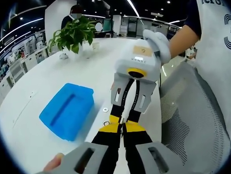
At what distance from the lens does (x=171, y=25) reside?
12.090 ft

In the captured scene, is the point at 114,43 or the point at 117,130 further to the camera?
the point at 114,43

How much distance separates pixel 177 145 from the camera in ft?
0.454

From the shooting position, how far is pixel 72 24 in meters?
0.431

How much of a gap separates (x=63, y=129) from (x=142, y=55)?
269 millimetres

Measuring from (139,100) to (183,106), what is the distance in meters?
0.179

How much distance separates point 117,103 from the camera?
0.537 ft

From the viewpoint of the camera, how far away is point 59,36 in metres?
0.421

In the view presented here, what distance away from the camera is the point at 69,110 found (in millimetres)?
245

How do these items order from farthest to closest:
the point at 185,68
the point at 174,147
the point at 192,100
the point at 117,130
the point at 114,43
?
the point at 114,43, the point at 185,68, the point at 192,100, the point at 174,147, the point at 117,130

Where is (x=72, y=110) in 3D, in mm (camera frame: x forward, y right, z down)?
(244, -146, 79)

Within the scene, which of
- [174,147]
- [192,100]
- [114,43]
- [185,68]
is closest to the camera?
[174,147]

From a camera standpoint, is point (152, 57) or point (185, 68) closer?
point (152, 57)

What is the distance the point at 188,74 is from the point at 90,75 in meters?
0.430

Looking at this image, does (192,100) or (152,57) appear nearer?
(152,57)

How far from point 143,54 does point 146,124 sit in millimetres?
197

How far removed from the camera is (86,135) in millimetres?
189

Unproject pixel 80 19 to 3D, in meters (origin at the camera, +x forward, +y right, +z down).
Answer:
(0.423, -0.271, -0.491)

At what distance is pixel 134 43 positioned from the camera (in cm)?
10.5

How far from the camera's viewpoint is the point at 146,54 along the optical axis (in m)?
0.097

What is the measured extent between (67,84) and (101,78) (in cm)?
16.5

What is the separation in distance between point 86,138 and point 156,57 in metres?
0.235

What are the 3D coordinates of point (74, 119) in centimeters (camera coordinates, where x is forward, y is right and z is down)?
(22.0, -12.7, 10.0)
